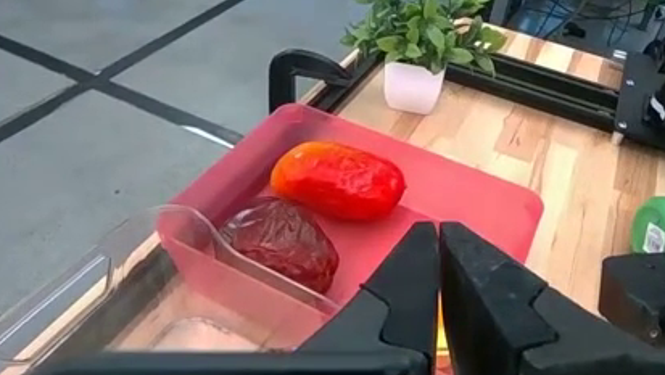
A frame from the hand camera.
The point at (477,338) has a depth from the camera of eight centimetres.
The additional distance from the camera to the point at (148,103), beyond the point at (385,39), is one hundred fifty-three centimetres.
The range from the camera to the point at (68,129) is one hundred ninety-two centimetres.
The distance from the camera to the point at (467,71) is sixty-four centimetres.
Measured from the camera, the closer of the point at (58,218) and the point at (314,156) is the point at (314,156).
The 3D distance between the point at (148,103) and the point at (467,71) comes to one hundred sixty-five centimetres.
